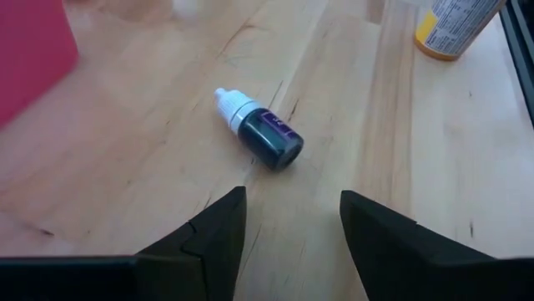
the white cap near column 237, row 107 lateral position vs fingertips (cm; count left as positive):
2.5
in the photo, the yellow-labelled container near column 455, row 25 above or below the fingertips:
above
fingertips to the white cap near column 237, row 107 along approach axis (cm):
2.5
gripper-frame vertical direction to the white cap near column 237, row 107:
up
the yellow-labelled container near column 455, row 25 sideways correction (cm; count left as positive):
-10.8
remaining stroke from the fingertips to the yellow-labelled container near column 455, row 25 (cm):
9.1
